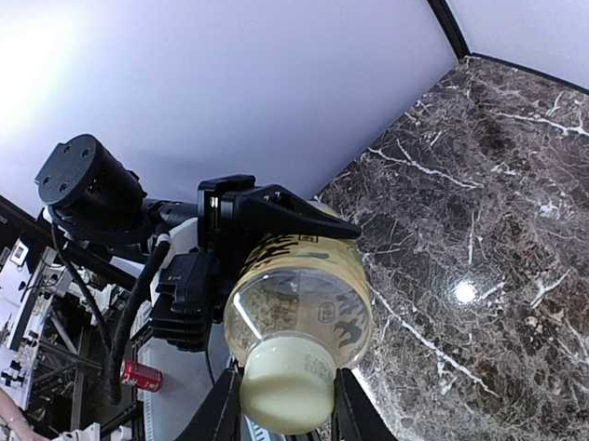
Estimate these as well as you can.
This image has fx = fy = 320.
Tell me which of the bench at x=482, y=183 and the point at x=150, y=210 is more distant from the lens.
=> The bench at x=482, y=183.
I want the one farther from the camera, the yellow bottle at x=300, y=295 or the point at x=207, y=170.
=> The point at x=207, y=170.
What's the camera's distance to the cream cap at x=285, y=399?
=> 8.1 cm.
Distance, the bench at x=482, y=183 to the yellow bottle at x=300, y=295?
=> 44.5 cm.
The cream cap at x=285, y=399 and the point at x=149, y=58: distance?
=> 59.9 cm.
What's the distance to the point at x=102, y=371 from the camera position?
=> 270.0 cm.
